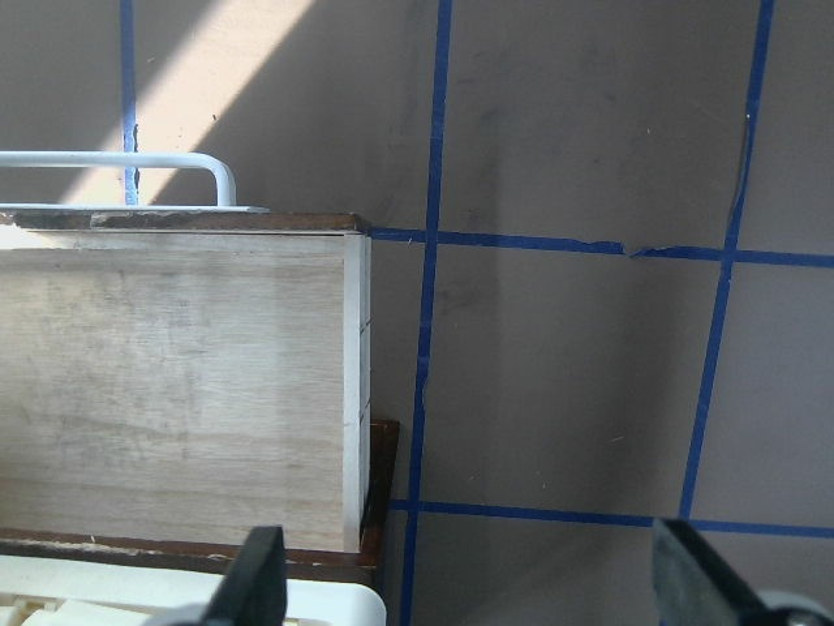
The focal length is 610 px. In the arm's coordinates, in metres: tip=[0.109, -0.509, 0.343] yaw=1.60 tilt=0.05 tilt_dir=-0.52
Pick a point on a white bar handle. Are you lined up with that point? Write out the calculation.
White bar handle: at (9, 159)
Going straight down, the gripper lands at: (448, 323)
Gap right in the picture ≈ -0.247 m
Gap up in the picture ≈ 0.124 m
Picture right, in the arm's axes = (cos(yaw), sin(yaw)) = (cos(1.60), sin(1.60)) = (-0.029, 1.000)
Picture up, in the arm's axes = (-sin(yaw), cos(yaw)) = (-1.000, -0.029)
Move = gap right * picture right + gap up * picture up = -0.247 * (-0.029, 1.000) + 0.124 * (-1.000, -0.029) = (-0.117, -0.251) m
Target = tip + move = (0.109, -0.509) + (-0.117, -0.251) = (-0.008, -0.760) m
Distance to move = sqrt((-0.117)^2 + (-0.251)^2) = 0.277 m
Lined up (within 0.02 m)? 0.277 >= 0.02, so no
